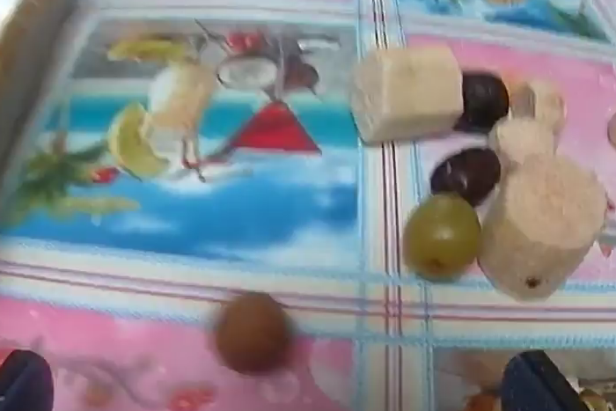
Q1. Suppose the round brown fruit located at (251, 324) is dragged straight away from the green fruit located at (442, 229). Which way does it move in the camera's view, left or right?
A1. left

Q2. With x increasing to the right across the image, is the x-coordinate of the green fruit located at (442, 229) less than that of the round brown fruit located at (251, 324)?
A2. no

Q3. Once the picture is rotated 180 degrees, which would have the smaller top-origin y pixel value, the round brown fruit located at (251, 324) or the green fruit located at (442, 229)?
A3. the round brown fruit

